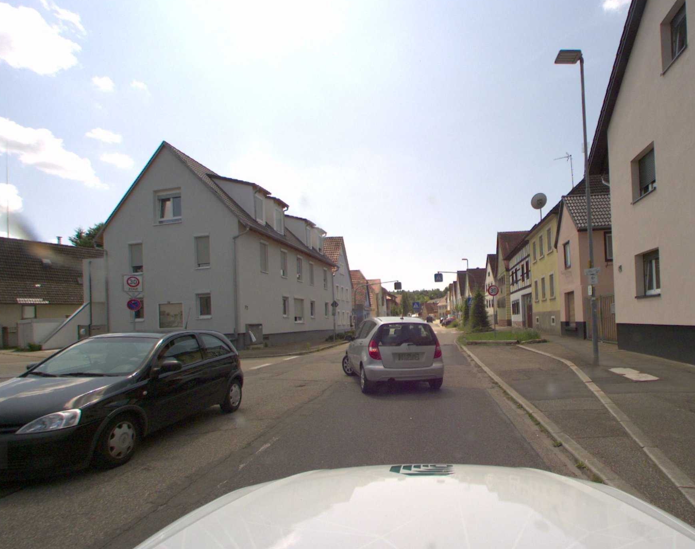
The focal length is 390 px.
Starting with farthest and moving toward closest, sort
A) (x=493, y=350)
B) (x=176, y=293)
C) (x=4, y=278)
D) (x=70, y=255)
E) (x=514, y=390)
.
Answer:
1. (x=70, y=255)
2. (x=4, y=278)
3. (x=176, y=293)
4. (x=493, y=350)
5. (x=514, y=390)

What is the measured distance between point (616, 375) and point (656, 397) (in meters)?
2.30

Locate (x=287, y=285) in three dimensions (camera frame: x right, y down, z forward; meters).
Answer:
(-3.76, 0.82, 27.06)

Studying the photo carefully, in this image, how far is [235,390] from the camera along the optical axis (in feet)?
23.0

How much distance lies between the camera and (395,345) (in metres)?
7.68

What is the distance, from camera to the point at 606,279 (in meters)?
16.4

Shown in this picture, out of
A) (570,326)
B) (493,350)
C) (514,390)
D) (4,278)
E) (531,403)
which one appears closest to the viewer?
(531,403)

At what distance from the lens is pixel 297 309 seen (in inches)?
1117

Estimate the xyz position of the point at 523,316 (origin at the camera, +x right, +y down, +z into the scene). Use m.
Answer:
(15.57, 3.60, 31.79)

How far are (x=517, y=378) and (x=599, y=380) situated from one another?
1.84m

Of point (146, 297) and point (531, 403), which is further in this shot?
point (146, 297)

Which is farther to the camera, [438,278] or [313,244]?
[438,278]

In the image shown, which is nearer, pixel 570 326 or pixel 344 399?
pixel 344 399

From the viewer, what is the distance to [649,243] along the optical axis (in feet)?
31.1

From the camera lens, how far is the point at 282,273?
27.1m

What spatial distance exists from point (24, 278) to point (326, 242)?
25.8 m

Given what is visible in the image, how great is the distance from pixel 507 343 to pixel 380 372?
12644 mm

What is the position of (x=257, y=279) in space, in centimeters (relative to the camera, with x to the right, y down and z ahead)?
(-487, 39, 2321)

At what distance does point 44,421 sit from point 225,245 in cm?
1797

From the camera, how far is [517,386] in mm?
7484

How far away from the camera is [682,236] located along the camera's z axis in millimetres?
7996

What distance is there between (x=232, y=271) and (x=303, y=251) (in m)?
7.76

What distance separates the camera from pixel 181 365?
561 cm
